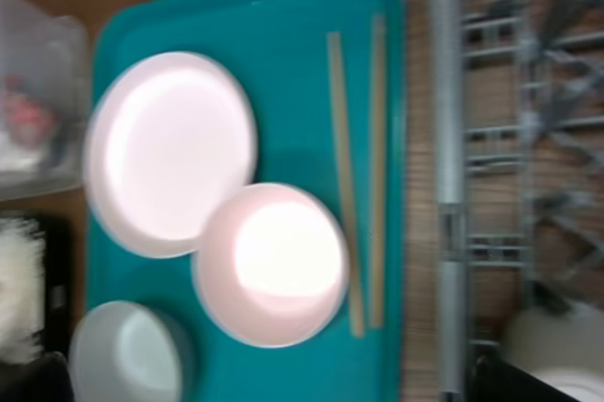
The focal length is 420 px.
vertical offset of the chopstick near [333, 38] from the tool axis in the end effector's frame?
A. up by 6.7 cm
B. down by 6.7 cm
A. up by 6.7 cm
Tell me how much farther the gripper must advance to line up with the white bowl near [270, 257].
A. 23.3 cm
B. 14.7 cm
A. 23.3 cm
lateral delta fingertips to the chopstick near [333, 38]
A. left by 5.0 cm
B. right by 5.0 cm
B. right by 5.0 cm
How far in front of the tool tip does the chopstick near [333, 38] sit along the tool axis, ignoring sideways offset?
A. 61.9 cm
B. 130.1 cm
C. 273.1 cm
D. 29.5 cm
D. 29.5 cm
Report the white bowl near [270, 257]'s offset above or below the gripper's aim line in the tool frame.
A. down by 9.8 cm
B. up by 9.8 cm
A. down by 9.8 cm
